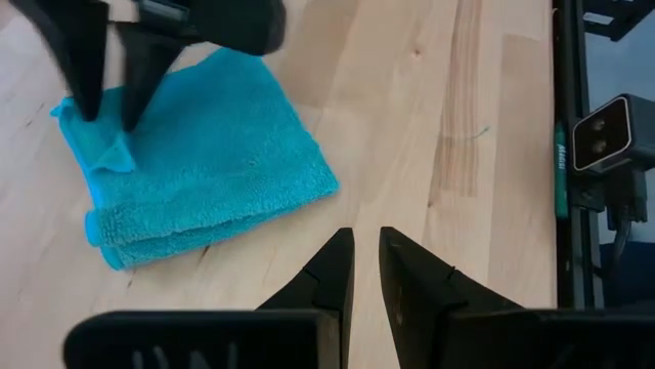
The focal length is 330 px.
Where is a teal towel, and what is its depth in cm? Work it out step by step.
Position in the image: (217, 167)
Edge pixels: (89, 187), (298, 120)
Size in the image = sqrt((298 - 89)^2 + (187 - 120)^2) = 219 px
Physical size ≈ 14.6 cm
Depth = focal length * physical size / size in the image = 330 * 14.6 / 219 = 22.0 cm
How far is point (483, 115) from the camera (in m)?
0.276
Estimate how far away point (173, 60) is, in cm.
19.9
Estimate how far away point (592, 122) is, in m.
0.240
